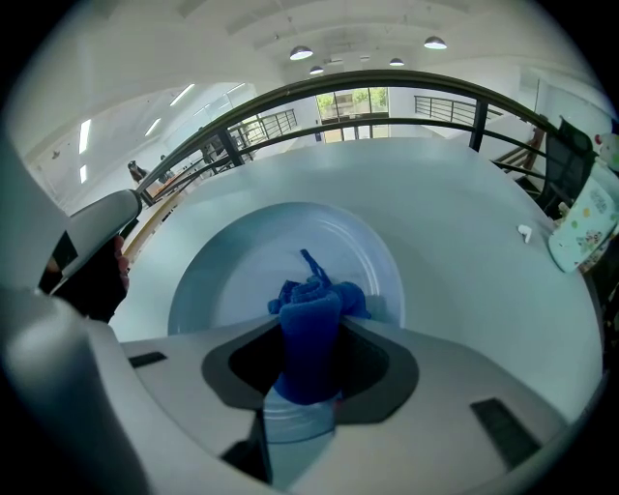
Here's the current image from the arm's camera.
Q1. Camera-to-plate at column 242, row 271 range, in mm? Return JSON.
A1. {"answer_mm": 191}

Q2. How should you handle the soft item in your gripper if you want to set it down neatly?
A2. Lower it gently until it rests on the surface, then open the jaws slowly so the fabric doesn't snag.

Q3. I'm trying to tell which is farther from the camera, pixel column 183, row 254 or pixel column 226, row 151. Return JSON.
A3. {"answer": "pixel column 226, row 151"}

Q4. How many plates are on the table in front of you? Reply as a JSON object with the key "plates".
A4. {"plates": 1}

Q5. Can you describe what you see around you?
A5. I'm at a white table, with my gripper holding something soft and blue over a large round plate. A small white object that looks like an earbud and a pale patterned item are on the right side of the table. Beyond a dark railing is a bright, white-walled space with hanging lamps and a window or glass door at the far end.

Q6. In this picture, how far from the camera is pixel column 351, row 267, in mm? Return JSON.
A6. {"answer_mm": 148}

Q7. What distance is the cloth at column 311, row 329 from the camera at, in mm? Return JSON.
A7. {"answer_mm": 77}

